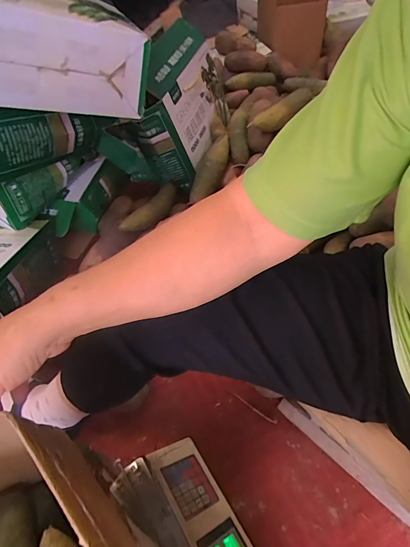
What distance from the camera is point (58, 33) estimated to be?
52.0cm

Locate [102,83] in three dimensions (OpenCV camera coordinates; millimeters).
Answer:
(-180, -336, 599)

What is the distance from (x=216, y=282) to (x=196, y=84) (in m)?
0.815

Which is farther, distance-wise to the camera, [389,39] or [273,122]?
[273,122]

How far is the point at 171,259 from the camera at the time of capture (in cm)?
27.7

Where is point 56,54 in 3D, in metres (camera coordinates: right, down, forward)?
(-0.235, -0.347, 0.540)

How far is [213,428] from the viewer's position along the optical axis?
2.039 feet

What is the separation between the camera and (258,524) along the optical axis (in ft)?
1.703

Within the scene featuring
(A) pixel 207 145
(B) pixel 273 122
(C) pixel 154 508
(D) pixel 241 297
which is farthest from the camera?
(A) pixel 207 145

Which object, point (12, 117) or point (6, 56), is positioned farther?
point (12, 117)

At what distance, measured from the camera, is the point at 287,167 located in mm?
251

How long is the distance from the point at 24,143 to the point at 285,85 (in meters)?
0.980

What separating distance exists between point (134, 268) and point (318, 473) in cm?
50.2

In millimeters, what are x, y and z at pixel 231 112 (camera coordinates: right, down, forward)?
(87, -532, 1110)

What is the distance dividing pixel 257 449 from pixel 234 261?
44.3 cm

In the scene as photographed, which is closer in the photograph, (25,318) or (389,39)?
(389,39)

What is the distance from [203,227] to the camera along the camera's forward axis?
28.5 cm

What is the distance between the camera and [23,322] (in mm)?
267

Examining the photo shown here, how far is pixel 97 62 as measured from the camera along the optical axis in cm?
56.8

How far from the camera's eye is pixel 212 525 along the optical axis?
490mm

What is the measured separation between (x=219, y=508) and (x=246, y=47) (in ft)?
4.676

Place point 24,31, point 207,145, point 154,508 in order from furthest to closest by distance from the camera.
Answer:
1. point 207,145
2. point 24,31
3. point 154,508

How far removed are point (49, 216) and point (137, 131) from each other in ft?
0.991
